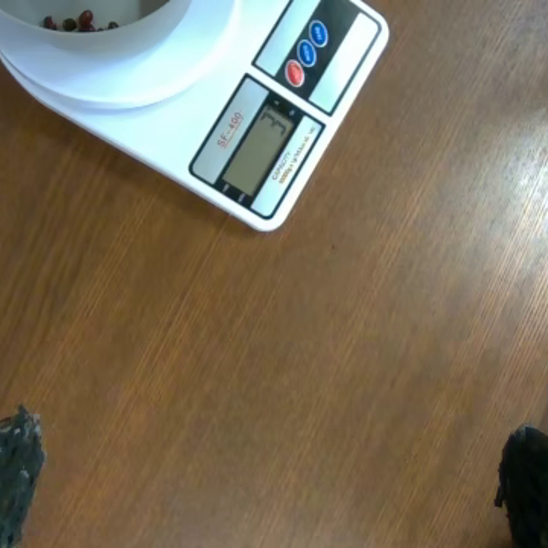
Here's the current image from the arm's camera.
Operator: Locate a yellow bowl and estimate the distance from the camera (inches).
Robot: I can't answer that: there isn't a yellow bowl in the photo.
